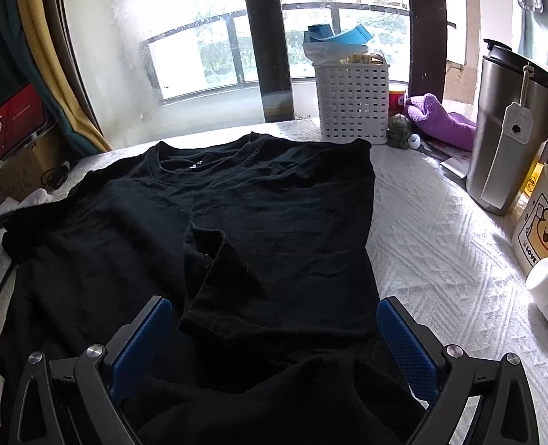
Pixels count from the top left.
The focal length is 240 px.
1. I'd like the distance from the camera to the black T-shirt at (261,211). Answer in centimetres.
roughly 23.2 cm
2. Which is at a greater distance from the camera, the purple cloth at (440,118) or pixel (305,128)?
pixel (305,128)
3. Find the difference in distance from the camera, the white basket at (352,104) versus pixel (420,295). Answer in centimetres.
roughly 13.0 cm
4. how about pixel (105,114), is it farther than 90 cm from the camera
no
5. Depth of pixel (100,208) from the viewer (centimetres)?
roughly 28.8 cm
